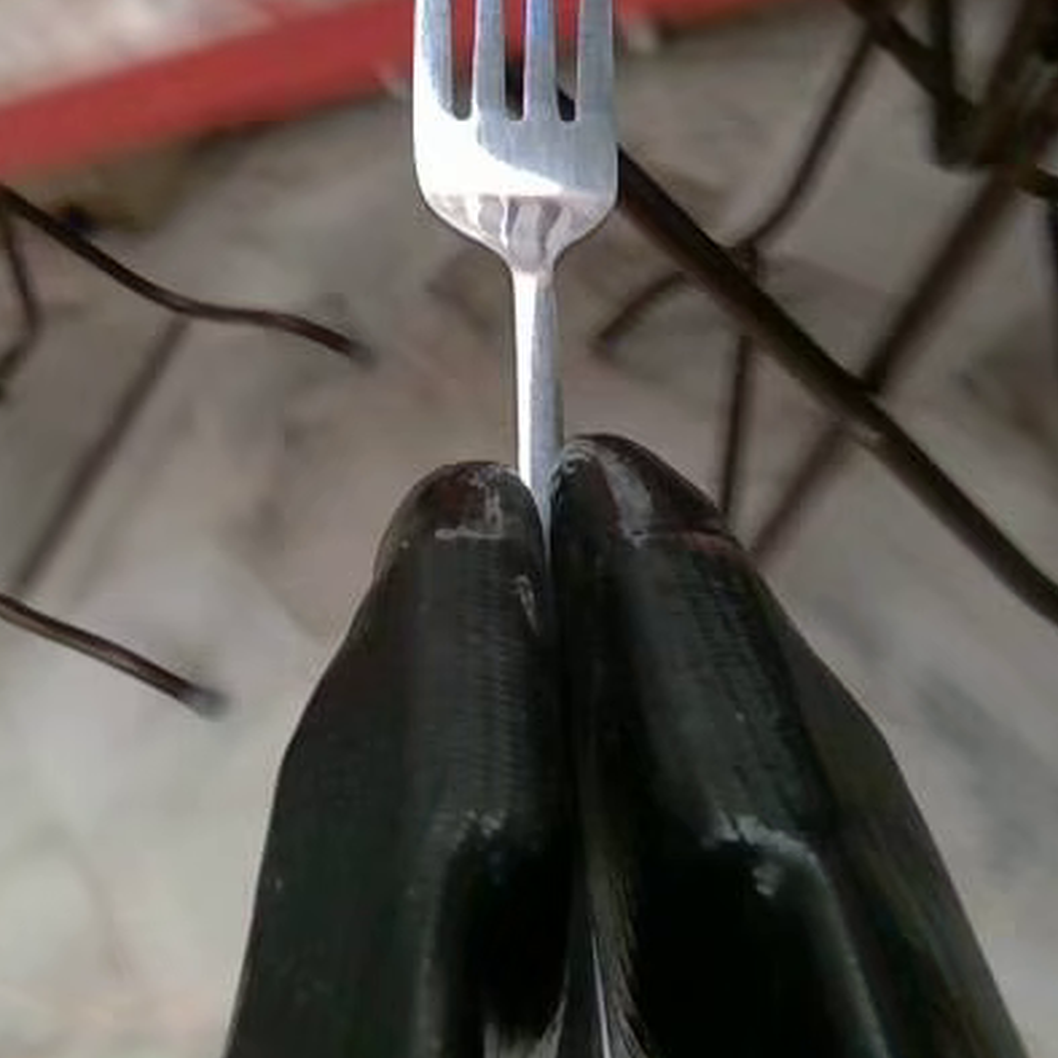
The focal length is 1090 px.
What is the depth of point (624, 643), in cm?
6.7
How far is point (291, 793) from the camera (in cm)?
6.4
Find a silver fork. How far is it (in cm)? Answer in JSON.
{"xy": [524, 181], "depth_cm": 11.9}
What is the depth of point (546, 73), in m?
0.128
